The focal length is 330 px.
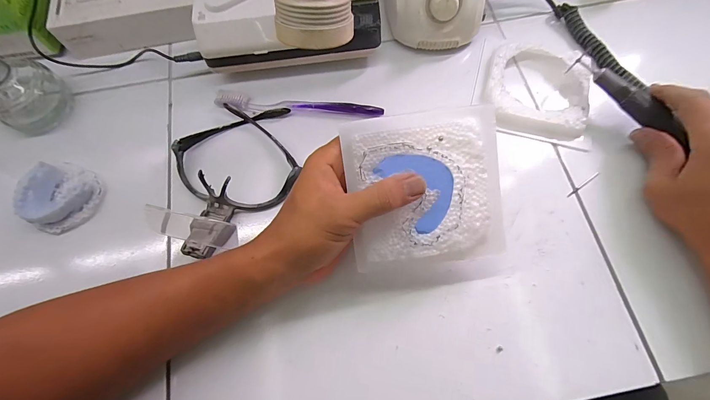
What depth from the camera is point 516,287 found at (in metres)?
0.30

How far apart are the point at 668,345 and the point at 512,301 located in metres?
0.13

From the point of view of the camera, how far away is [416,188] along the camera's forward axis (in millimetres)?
244

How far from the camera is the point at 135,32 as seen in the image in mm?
400

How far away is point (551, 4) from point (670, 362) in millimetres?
396

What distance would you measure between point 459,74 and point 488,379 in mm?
313

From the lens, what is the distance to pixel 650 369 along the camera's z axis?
0.27 meters

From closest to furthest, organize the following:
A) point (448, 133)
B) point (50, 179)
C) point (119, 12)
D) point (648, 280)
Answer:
point (448, 133)
point (648, 280)
point (50, 179)
point (119, 12)

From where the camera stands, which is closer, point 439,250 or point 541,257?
point 439,250

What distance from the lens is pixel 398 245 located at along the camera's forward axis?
0.27 metres

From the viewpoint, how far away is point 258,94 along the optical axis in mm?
381

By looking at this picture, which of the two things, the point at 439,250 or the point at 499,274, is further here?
the point at 499,274

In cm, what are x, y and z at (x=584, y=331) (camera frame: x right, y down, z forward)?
(19.8, 11.3, 28.6)

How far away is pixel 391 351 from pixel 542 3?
43.7 centimetres

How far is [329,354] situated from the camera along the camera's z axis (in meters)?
0.29

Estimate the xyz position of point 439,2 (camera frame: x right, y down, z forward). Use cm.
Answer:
(8.7, -20.3, 34.2)

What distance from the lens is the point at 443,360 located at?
0.928 feet

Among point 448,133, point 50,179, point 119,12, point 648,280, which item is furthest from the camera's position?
point 119,12

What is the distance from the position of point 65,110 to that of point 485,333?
0.51m

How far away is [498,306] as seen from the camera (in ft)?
0.97

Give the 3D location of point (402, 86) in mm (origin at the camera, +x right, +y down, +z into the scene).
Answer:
(55, -130, 380)

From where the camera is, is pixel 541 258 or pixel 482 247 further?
pixel 541 258

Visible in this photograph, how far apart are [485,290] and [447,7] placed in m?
0.28
